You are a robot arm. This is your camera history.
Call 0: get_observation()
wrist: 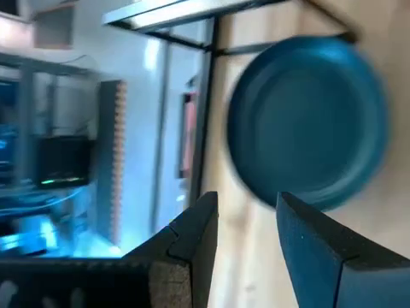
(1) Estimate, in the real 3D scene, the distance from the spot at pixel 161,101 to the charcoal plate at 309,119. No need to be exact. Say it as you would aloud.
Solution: One thousand seven hundred eighty-five millimetres
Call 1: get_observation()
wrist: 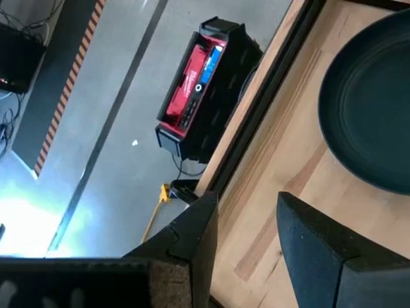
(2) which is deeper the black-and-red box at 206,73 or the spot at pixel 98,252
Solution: The spot at pixel 98,252
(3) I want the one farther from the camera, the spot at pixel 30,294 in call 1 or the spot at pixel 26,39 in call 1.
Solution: The spot at pixel 26,39 in call 1
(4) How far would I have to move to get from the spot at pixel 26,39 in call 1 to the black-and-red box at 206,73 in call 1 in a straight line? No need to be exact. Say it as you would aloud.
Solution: Two thousand fifty-seven millimetres
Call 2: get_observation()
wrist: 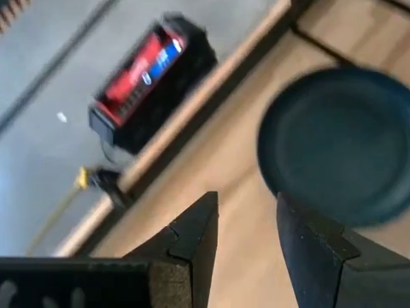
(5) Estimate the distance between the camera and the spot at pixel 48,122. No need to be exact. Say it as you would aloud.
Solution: One thousand six hundred twenty-two millimetres
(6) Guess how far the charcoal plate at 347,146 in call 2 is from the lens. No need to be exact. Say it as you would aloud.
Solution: Three hundred twenty-eight millimetres
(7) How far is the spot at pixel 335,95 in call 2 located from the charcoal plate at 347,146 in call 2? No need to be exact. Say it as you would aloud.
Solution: Sixty-six millimetres
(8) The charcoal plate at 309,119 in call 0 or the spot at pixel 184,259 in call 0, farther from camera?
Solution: The charcoal plate at 309,119 in call 0
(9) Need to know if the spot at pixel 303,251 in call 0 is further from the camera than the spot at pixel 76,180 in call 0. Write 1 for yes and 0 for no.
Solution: 0
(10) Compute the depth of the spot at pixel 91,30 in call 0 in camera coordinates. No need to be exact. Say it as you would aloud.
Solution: Two thousand eight hundred twenty-seven millimetres
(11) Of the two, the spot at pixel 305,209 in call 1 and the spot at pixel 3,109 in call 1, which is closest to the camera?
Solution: The spot at pixel 305,209 in call 1
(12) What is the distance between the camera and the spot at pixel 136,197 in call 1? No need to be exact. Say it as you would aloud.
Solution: One thousand six hundred ninety-six millimetres
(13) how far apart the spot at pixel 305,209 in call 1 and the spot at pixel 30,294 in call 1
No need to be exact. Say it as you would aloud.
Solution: Seventy-three millimetres
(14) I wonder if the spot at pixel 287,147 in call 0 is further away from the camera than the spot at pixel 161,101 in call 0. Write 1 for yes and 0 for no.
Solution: 0
